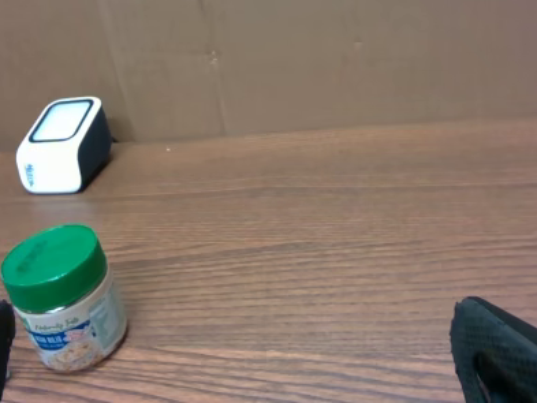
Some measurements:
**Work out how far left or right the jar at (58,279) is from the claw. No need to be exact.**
Left: 12 centimetres.

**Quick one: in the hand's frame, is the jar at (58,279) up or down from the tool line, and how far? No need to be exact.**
Down: 12 centimetres.

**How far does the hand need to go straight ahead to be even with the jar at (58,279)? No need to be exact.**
15 centimetres.

